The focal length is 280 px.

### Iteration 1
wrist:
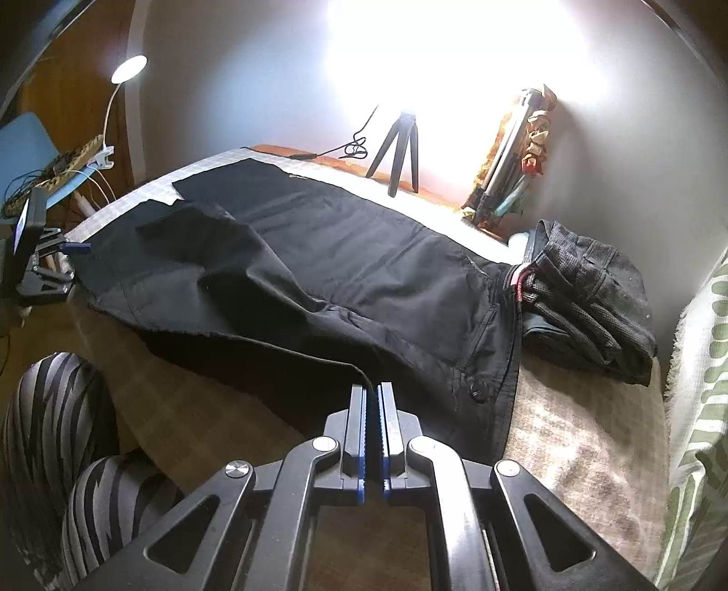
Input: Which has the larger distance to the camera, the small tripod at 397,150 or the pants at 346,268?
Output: the small tripod
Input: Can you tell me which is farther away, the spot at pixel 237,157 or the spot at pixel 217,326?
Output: the spot at pixel 237,157
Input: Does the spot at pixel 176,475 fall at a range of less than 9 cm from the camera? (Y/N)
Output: N
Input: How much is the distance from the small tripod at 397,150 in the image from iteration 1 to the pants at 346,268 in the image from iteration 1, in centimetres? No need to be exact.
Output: 32 cm

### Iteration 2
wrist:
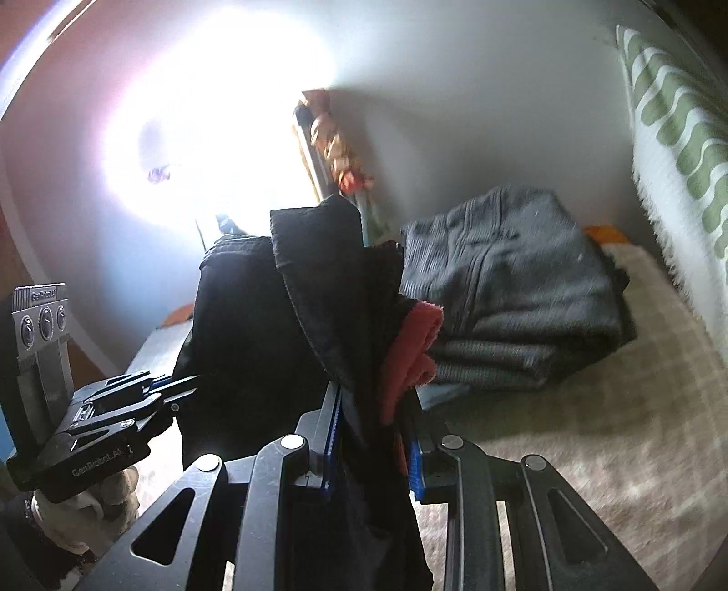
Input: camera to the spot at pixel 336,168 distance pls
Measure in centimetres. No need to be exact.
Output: 36 cm
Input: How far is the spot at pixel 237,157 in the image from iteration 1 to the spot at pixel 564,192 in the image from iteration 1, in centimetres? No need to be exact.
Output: 75 cm
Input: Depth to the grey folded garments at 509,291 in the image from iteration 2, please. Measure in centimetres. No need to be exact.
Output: 21 cm
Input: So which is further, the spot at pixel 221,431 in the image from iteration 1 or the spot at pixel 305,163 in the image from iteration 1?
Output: the spot at pixel 305,163 in the image from iteration 1
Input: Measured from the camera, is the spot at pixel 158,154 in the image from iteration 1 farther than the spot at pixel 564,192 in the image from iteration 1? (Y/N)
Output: Y
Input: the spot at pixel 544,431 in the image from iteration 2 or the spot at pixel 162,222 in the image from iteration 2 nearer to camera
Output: the spot at pixel 544,431 in the image from iteration 2
